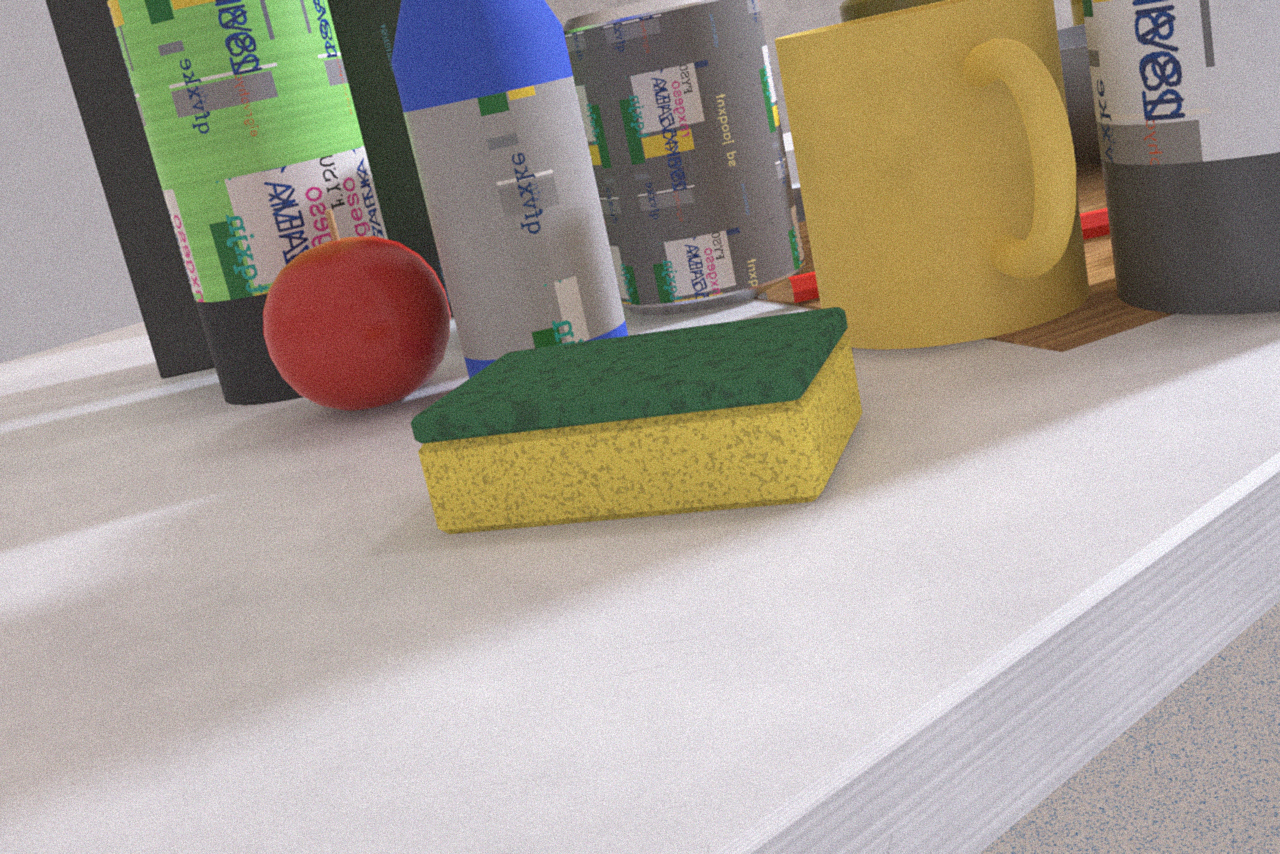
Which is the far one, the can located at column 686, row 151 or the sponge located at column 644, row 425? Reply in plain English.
Between the can located at column 686, row 151 and the sponge located at column 644, row 425, the one lying at greater depth is the can.
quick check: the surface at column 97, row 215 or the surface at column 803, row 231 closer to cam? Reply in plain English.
Comparing the surface at column 97, row 215 with the surface at column 803, row 231, the nearer to the camera is the surface at column 803, row 231.
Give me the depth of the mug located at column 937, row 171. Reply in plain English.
From where the picture was taken, the mug located at column 937, row 171 is about 37.9 cm away.
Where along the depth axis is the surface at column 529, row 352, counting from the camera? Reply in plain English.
The z-distance from the camera to the surface at column 529, row 352 is 36.2 cm.
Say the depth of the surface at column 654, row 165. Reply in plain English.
Looking through the camera, the surface at column 654, row 165 is about 49.7 cm away.
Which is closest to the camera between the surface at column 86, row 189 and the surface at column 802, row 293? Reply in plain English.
Between the surface at column 802, row 293 and the surface at column 86, row 189, the nearer to the camera turns out to be the surface at column 802, row 293.
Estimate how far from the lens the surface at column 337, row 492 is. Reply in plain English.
The surface at column 337, row 492 sits 38.0 cm from the camera.
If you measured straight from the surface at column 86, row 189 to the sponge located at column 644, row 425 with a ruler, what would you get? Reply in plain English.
The straight-line distance between the surface at column 86, row 189 and the sponge located at column 644, row 425 is 369.0 cm.
